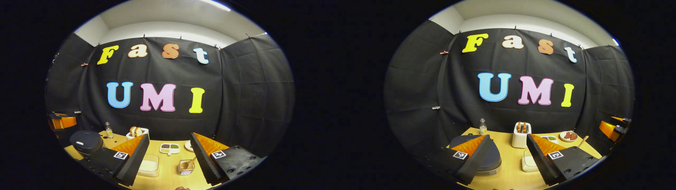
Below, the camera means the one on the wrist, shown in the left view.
The range from the camera to the surface at (171, 127) is 83.7 cm.
The range from the camera to the divided dish @ (169, 148) is 56.8 cm.
The range from the camera to the surface at (162, 59) is 85.2 cm.
The range from the camera to the surface at (225, 104) is 87.0 cm.
